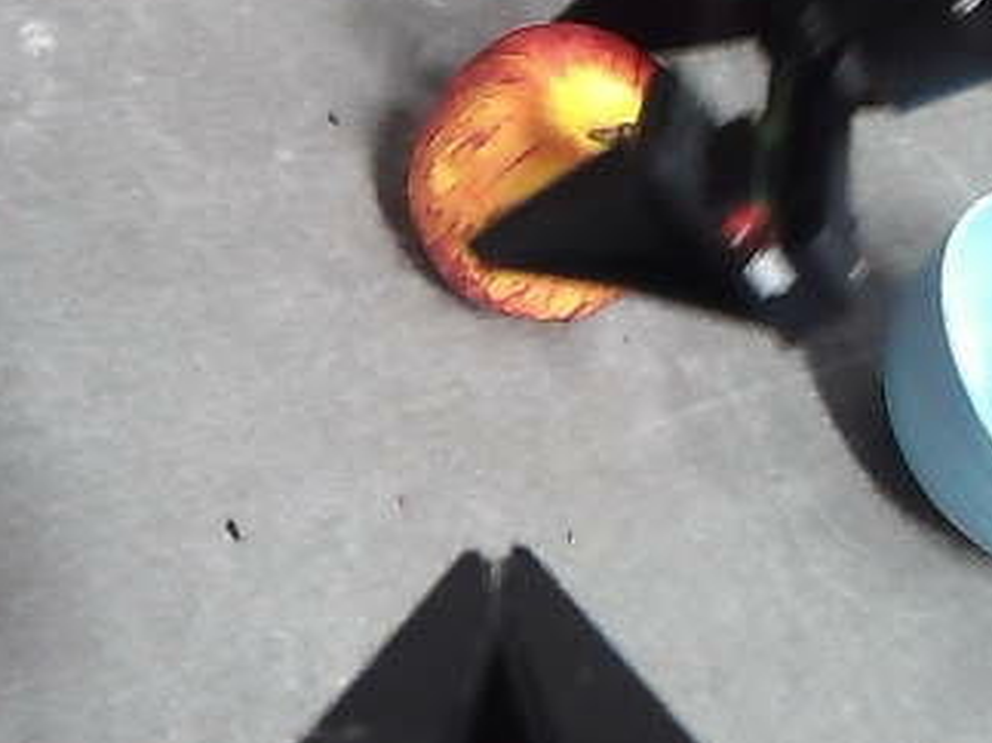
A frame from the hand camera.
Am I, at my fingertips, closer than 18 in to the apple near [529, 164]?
yes

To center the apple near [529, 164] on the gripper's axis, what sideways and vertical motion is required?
right by 0.2 in; down by 1.1 in

